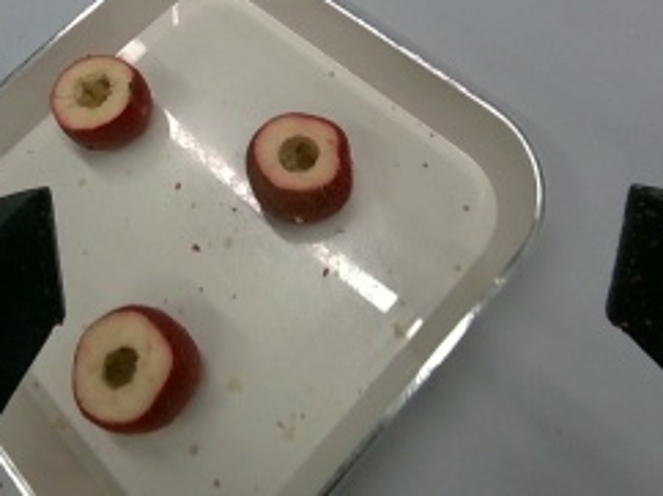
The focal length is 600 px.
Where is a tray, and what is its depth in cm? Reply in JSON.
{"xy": [324, 311], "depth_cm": 16.1}
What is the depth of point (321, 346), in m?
0.16
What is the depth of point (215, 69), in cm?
19.9
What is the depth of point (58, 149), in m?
0.20
